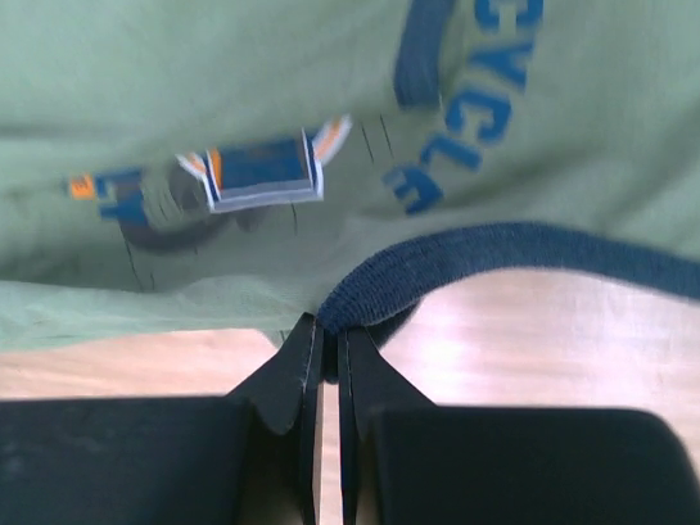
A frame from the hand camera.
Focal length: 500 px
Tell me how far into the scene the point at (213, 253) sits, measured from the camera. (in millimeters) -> 256
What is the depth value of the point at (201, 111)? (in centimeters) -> 24.4
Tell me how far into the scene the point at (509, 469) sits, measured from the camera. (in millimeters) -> 31
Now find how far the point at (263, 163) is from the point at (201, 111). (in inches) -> 1.6
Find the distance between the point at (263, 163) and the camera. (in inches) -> 9.6
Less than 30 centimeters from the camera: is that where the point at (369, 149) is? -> yes
